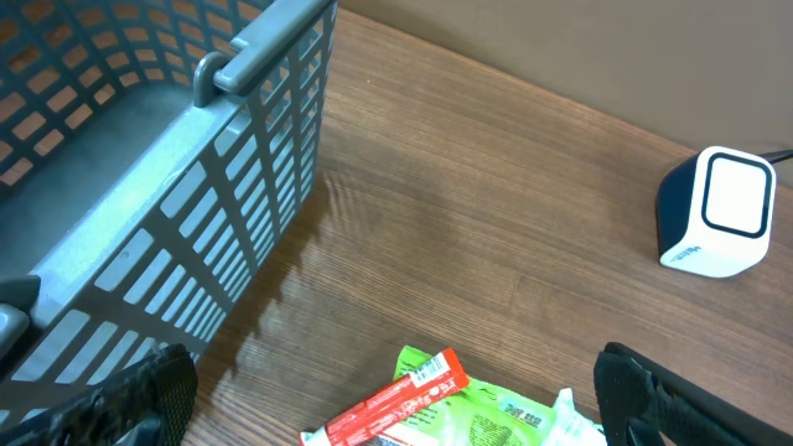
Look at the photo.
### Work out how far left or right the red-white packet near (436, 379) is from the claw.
Right by 1.3 in.

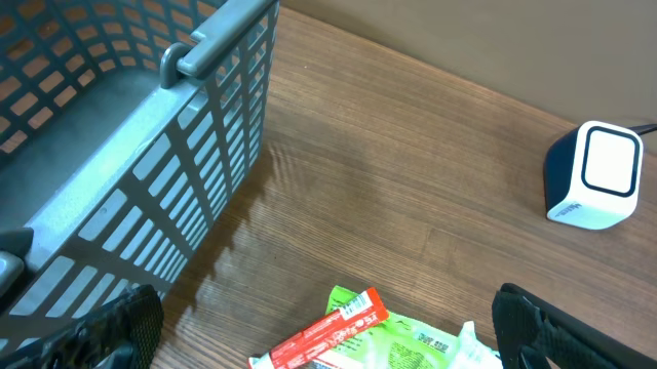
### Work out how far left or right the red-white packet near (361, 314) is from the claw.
Right by 1.3 in.

